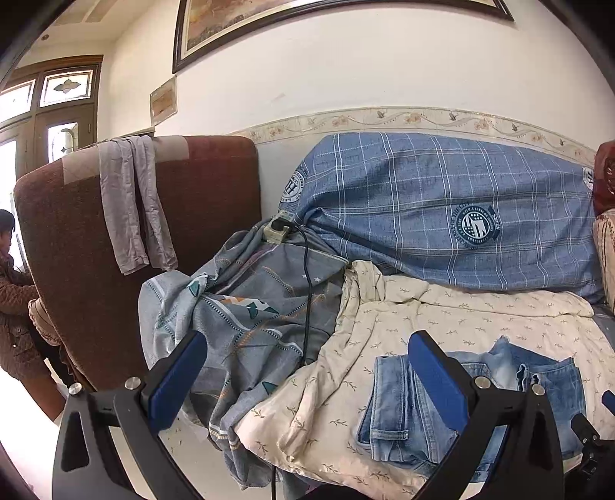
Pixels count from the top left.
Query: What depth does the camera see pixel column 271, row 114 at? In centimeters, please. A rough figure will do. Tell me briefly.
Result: 93 centimeters or so.
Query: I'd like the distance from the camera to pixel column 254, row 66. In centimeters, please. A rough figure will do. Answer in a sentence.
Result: I'd say 85 centimeters.
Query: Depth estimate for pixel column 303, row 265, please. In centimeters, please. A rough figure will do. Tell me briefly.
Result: Around 57 centimeters.
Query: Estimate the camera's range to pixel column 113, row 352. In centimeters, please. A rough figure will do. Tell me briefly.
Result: Looks like 45 centimeters.
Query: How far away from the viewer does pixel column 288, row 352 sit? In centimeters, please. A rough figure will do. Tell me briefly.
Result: Somewhere near 35 centimeters.
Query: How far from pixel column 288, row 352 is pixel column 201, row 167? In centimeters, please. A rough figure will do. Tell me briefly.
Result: Roughly 69 centimeters in a straight line.
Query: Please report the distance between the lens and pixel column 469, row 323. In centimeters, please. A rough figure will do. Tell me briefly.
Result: 42 centimeters or so.
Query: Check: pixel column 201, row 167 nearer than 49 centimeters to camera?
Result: No.
